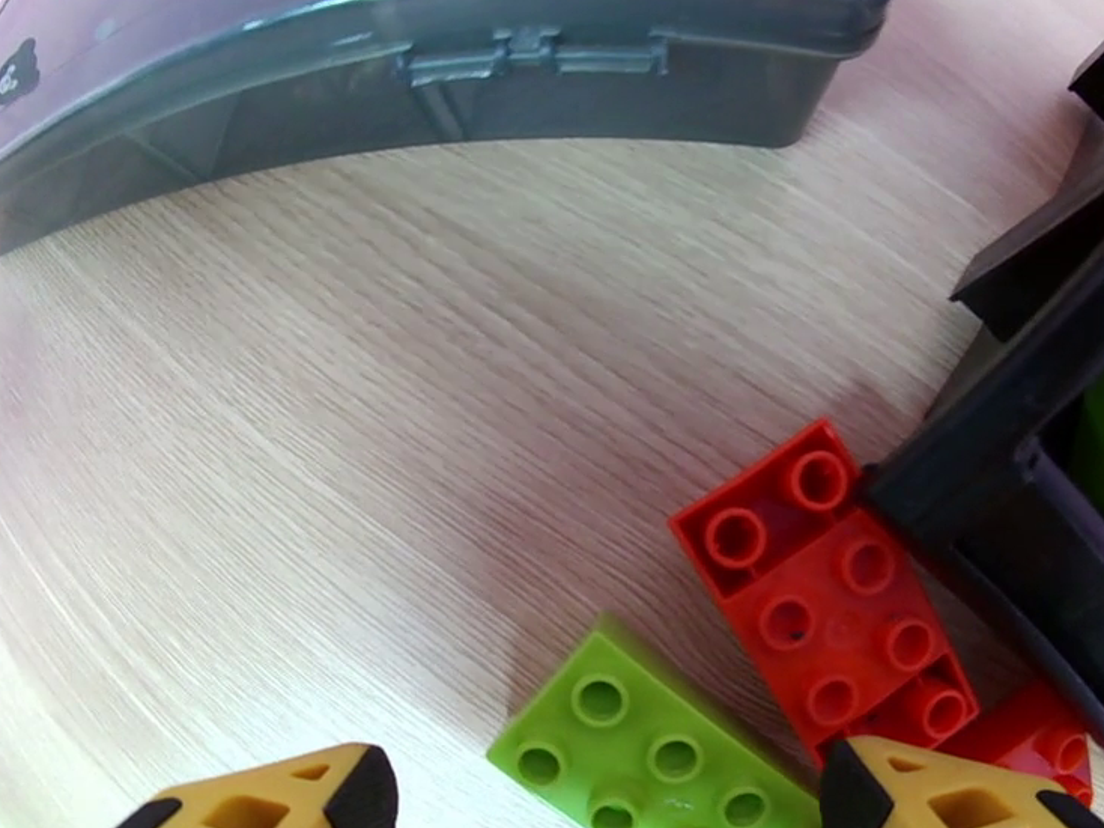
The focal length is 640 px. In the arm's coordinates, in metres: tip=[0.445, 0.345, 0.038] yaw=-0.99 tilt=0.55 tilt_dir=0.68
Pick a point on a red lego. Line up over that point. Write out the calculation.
Red lego: at (820, 596)
Spot straight below the gripper: (614, 759)
Error right in the picture: about 0.034 m
Error up in the picture: about 0.028 m
Picture right, in the arm's axes = (cos(yaw), sin(yaw)) = (cos(-0.99), sin(-0.99)) = (0.549, -0.836)
Picture up, in the arm's axes = (-sin(yaw), cos(yaw)) = (0.836, 0.549)
Move = error right * picture right + error up * picture up = 0.034 * (0.549, -0.836) + 0.028 * (0.836, 0.549) = (0.042, -0.013) m
Goal = tip + move = (0.445, 0.345) + (0.042, -0.013) = (0.487, 0.332) m
Distance to move = sqrt(0.042^2 + (-0.013)^2) = 0.044 m
Lined up before the move (within 0.02 m)? 0.044 >= 0.02, so no
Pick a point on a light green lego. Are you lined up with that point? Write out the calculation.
Light green lego: at (653, 761)
Spot straight below the gripper: (614, 759)
Error right in the picture: about 0.006 m
Error up in the picture: about 0.001 m
Picture right, in the arm's axes = (cos(yaw), sin(yaw)) = (cos(-0.99), sin(-0.99)) = (0.549, -0.836)
Picture up, in the arm's axes = (-sin(yaw), cos(yaw)) = (0.836, 0.549)
Move = error right * picture right + error up * picture up = 0.006 * (0.549, -0.836) + 0.001 * (0.836, 0.549) = (0.004, -0.004) m
Goal = tip + move = (0.445, 0.345) + (0.004, -0.004) = (0.449, 0.341) m
Distance to move = sqrt(0.004^2 + (-0.004)^2) = 0.006 m
Lined up (within 0.02 m)? 0.006 < 0.02, so yes
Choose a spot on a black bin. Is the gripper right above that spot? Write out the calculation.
Black bin: at (1031, 490)
Spot straight below the gripper: (614, 759)
Error right in the picture: about 0.058 m
Error up in the picture: about 0.045 m
Picture right, in the arm's axes = (cos(yaw), sin(yaw)) = (cos(-0.99), sin(-0.99)) = (0.549, -0.836)
Picture up, in the arm's axes = (-sin(yaw), cos(yaw)) = (0.836, 0.549)
Move = error right * picture right + error up * picture up = 0.058 * (0.549, -0.836) + 0.045 * (0.836, 0.549) = (0.069, -0.024) m
Goal = tip + move = (0.445, 0.345) + (0.069, -0.024) = (0.514, 0.321) m
Distance to move = sqrt(0.069^2 + (-0.024)^2) = 0.073 m
Lined up (within 0.02 m)? 0.073 >= 0.02, so no
